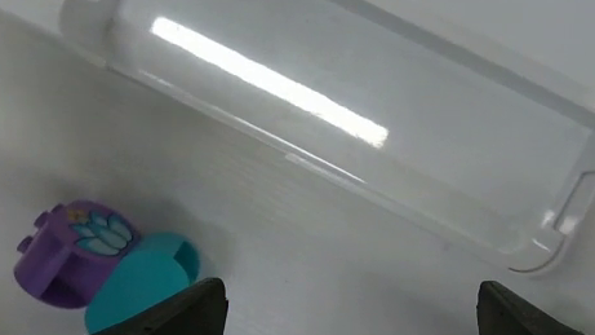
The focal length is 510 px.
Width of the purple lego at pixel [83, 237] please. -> 0.043m
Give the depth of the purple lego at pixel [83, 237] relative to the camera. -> 0.246m
